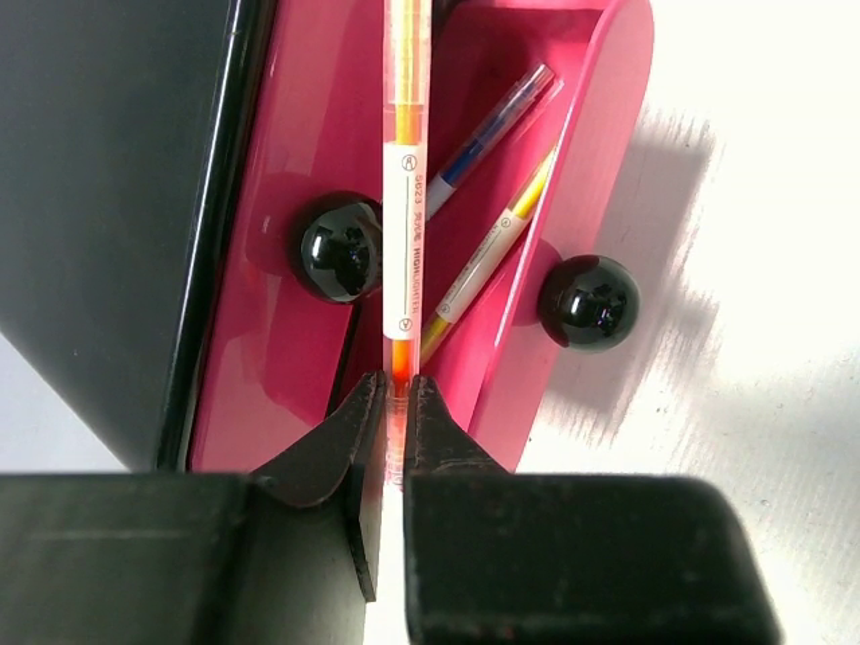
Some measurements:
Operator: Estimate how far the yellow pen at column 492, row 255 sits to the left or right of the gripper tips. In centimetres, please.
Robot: right by 3.1 centimetres
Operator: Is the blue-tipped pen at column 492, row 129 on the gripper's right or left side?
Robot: right
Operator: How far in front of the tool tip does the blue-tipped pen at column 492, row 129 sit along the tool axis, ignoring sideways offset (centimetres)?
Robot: 9.7 centimetres
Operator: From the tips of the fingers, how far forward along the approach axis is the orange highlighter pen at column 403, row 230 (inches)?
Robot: 0.3 inches
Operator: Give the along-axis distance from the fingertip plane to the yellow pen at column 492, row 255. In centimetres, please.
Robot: 6.2 centimetres
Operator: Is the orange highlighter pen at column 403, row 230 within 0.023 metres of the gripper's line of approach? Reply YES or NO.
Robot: NO
